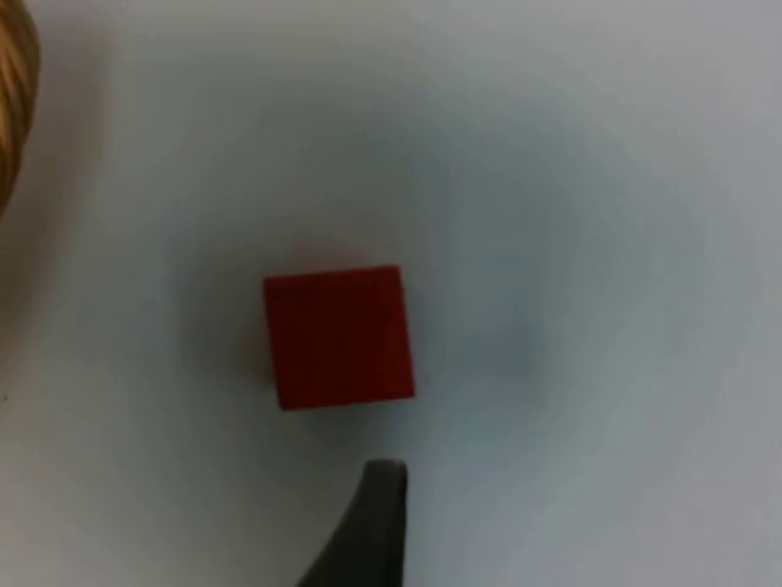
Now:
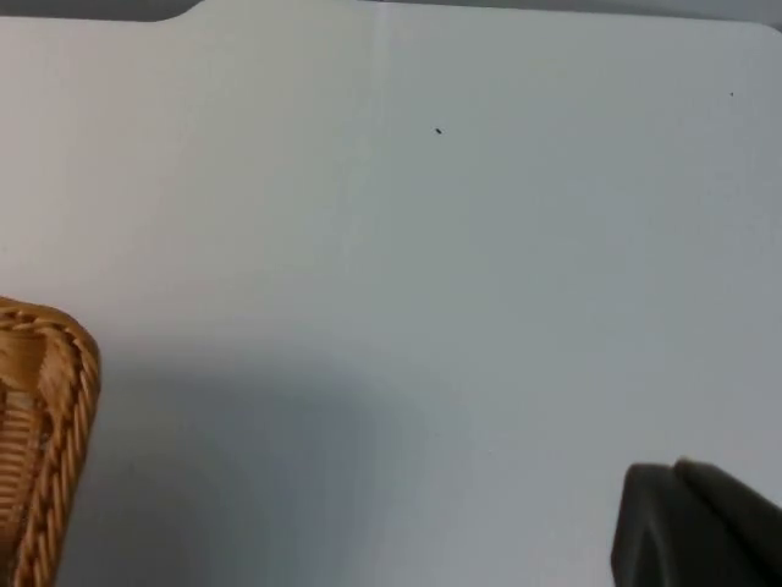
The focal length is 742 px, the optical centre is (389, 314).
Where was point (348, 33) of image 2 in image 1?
out of view
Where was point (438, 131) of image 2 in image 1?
out of view
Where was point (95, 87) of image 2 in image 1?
out of view
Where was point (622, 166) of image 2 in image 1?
out of view
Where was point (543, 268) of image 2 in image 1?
out of view
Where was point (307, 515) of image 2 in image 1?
[518, 204]
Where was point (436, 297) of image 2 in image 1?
out of view
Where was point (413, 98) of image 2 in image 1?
out of view
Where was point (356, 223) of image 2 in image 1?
out of view
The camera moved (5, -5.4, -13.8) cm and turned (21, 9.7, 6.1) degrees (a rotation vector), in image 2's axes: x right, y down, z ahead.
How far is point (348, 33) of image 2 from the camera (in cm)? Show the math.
Match in image 1: out of view, so can't triangulate
Estimated depth ≈ 57.9 cm
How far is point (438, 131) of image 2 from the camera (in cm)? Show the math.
Match in image 1: out of view, so can't triangulate
Estimated depth ≈ 55.8 cm
